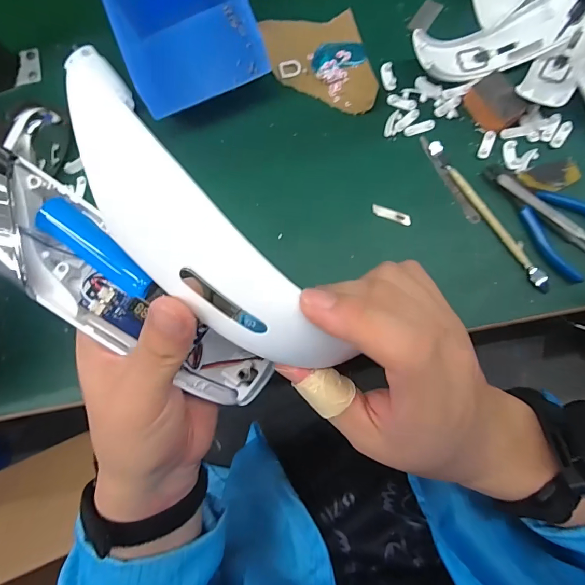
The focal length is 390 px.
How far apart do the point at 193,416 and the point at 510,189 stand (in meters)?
0.324

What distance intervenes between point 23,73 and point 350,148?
1.165 feet

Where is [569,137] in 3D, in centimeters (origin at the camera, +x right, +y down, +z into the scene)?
(24.9, -13.9, 35.4)

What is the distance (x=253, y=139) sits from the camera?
0.381 meters

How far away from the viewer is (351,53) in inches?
15.11

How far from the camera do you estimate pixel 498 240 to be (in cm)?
35.0

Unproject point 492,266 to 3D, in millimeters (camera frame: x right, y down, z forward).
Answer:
(178, -23, 350)

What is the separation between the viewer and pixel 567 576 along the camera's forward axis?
226 mm

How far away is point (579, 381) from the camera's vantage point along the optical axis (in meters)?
0.836

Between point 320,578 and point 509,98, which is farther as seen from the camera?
point 509,98

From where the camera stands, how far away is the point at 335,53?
1.267 ft

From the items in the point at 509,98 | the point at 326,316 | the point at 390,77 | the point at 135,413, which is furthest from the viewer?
the point at 390,77

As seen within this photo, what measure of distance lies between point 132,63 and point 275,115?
13.3cm

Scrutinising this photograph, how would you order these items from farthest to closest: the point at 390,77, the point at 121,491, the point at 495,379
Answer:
the point at 495,379
the point at 390,77
the point at 121,491

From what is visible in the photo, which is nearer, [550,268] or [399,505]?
[399,505]

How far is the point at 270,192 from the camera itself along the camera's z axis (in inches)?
14.84

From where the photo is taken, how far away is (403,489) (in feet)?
1.004

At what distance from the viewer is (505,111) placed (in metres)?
0.341

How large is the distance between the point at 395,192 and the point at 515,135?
0.119 metres

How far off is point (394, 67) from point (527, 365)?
354mm

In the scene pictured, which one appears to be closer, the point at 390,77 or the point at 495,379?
the point at 390,77

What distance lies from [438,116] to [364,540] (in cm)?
36.5

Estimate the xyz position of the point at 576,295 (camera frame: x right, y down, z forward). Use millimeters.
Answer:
(244, 2, 338)
